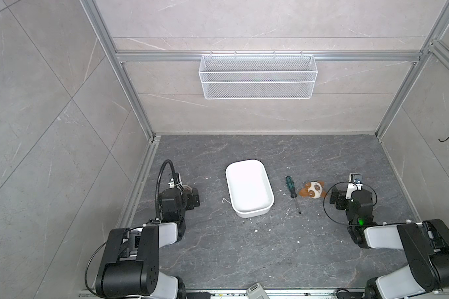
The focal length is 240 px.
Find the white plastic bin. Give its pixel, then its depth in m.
(251, 192), 1.013 m
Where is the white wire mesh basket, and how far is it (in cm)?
(219, 79), 90.0 cm
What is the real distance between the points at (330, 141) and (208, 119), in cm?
61.7
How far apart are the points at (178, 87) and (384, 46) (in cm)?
84.9
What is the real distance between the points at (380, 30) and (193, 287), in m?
1.113
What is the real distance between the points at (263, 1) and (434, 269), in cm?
86.1
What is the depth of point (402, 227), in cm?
50.4
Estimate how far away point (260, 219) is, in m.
0.937
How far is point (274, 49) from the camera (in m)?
0.927
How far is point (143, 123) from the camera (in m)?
1.173
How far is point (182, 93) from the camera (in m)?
1.073
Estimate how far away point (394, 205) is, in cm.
98.2
